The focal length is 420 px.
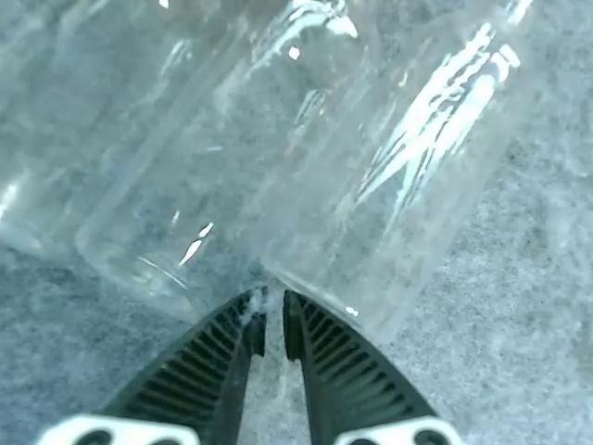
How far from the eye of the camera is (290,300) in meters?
0.117

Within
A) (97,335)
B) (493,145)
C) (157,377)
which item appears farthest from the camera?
(493,145)

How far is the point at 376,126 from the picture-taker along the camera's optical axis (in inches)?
5.53

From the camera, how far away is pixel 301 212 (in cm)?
13.5

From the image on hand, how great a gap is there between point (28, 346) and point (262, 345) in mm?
69

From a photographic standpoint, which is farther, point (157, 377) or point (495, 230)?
point (495, 230)

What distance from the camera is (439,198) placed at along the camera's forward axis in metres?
0.141

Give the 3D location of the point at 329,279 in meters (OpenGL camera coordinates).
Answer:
(0.007, -0.018, -0.134)

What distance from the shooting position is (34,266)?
0.405 ft

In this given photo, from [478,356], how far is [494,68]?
3.91 inches

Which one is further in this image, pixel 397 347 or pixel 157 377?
pixel 397 347

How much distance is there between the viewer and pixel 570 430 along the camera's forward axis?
13.9 centimetres

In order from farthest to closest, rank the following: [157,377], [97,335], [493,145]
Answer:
[493,145] → [97,335] → [157,377]

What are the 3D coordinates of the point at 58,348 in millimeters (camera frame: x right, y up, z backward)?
(-72, -36, -122)

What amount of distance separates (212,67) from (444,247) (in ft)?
0.318

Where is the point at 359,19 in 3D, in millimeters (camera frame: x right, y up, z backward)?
(18, 70, -144)

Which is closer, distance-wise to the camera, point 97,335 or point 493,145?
point 97,335

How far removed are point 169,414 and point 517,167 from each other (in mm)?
131

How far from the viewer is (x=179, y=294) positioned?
5.04 inches

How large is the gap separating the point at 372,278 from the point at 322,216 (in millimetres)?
26

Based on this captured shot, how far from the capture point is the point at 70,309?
0.123 metres

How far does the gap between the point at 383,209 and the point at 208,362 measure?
74mm

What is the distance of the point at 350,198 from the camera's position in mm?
137
